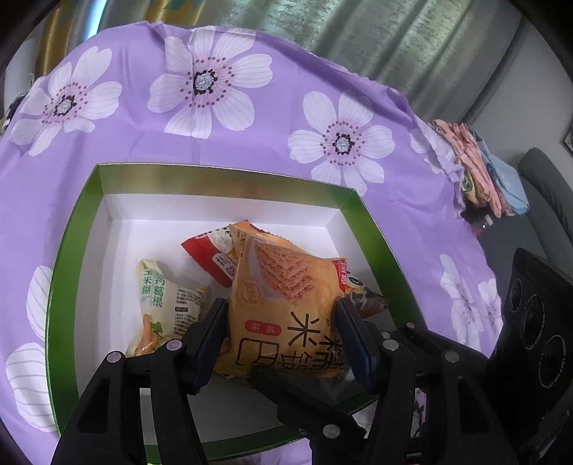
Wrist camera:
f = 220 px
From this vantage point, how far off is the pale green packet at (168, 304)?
It's about 12.6 cm away.
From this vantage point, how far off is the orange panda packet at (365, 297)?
It's about 17.7 cm away.
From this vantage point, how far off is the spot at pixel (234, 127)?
It's about 35.8 cm away.
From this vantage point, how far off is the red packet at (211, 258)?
It's about 18.6 cm away.
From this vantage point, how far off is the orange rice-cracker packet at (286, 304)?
It's about 10.6 cm away.
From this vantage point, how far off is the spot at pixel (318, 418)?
It's about 7.0 cm away.
